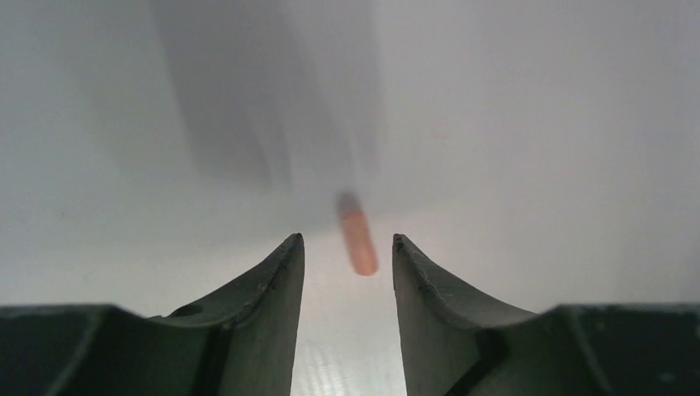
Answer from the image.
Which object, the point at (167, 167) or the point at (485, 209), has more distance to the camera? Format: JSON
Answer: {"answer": "point at (485, 209)"}
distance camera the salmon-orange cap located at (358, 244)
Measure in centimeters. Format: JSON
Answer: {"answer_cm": 18.0}
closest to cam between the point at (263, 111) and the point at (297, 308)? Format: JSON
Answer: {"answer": "point at (297, 308)"}
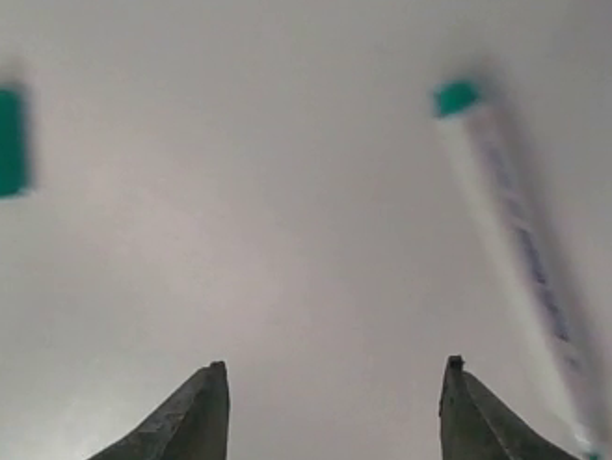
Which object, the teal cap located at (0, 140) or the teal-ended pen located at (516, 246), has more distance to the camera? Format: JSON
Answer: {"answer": "teal cap"}
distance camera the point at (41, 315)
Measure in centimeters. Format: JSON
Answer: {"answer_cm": 25.7}
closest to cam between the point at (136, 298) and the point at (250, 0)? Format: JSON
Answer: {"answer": "point at (250, 0)"}
